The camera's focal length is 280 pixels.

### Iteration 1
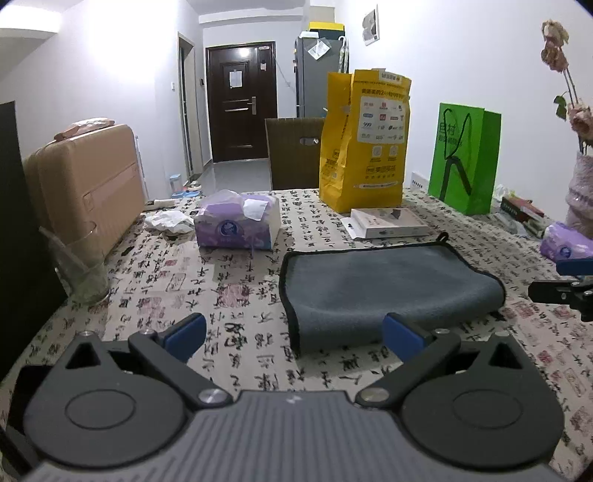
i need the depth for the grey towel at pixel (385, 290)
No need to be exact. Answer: Roughly 33 cm.
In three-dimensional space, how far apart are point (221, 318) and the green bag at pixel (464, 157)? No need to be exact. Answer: Roughly 63 cm.

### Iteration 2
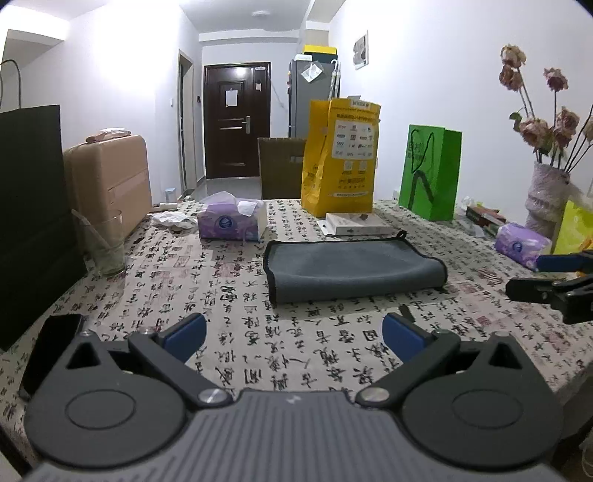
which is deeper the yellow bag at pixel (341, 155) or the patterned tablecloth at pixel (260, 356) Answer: The yellow bag.
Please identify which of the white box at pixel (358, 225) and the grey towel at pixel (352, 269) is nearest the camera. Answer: The grey towel.
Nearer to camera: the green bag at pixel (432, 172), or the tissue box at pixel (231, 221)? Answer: The tissue box.
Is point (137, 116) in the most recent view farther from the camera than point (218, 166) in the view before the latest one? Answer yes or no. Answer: No.

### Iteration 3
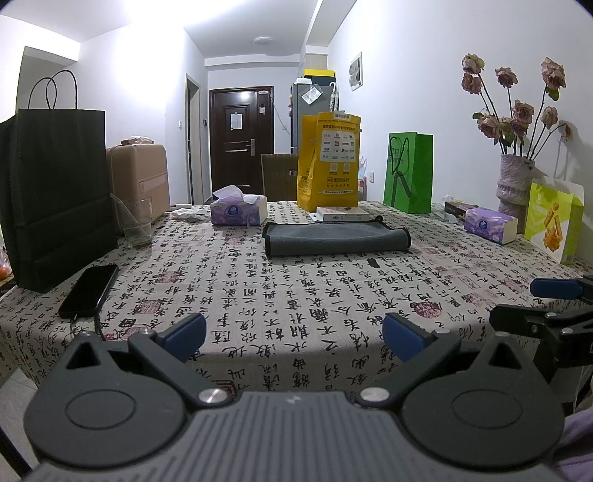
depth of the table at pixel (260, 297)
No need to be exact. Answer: Roughly 37 cm.
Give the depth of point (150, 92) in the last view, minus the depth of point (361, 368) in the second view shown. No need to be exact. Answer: 215 cm.
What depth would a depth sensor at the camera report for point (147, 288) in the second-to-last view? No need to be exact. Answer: Roughly 40 cm.
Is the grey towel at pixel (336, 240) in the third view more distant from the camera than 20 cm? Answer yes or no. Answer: Yes.
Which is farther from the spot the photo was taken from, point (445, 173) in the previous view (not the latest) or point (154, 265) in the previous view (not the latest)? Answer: Point (445, 173) in the previous view (not the latest).
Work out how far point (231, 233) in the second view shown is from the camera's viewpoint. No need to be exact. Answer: Roughly 56 cm.
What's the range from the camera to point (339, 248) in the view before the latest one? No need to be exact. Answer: Roughly 52 cm.
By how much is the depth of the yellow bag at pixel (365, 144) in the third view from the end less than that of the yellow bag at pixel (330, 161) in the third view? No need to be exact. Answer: 28 cm.
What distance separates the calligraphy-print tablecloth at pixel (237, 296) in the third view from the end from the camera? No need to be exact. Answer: Roughly 35 cm.
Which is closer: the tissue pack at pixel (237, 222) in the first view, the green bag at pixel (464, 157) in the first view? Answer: The tissue pack.
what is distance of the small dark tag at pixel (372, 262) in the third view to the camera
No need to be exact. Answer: Roughly 48 cm.
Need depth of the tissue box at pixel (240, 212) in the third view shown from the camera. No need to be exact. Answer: Roughly 69 cm.
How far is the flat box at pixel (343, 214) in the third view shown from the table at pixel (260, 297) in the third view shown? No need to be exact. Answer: Roughly 43 cm.
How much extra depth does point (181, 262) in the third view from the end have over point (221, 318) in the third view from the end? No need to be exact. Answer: Roughly 11 cm.
